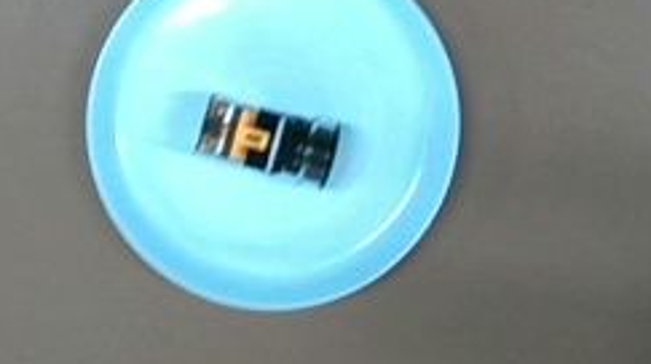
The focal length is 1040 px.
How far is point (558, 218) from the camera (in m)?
0.533
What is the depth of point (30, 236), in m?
0.538
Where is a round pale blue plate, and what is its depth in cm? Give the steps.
Location: (282, 25)
Edges: (87, 124), (459, 124)
Size in the image = 459 - 87 = 372 px
Physical size ≈ 18.6 cm
Distance = focal length · physical size / size in the image = 1040 · 18.6 / 372 = 52.0 cm
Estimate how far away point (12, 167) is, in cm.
53.9
